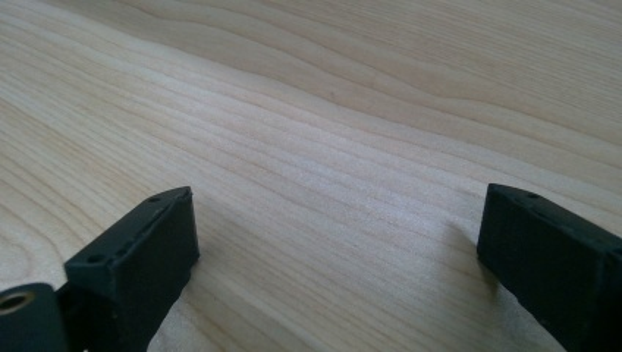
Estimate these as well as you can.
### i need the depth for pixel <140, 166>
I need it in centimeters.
~11.5 centimeters

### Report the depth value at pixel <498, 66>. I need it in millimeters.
~138 millimeters

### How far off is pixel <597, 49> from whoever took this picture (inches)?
~5.6 inches

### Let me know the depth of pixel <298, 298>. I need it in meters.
~0.094 meters

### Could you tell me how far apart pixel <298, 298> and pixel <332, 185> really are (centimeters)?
~3.9 centimeters

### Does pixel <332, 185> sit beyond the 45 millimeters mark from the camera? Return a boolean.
true

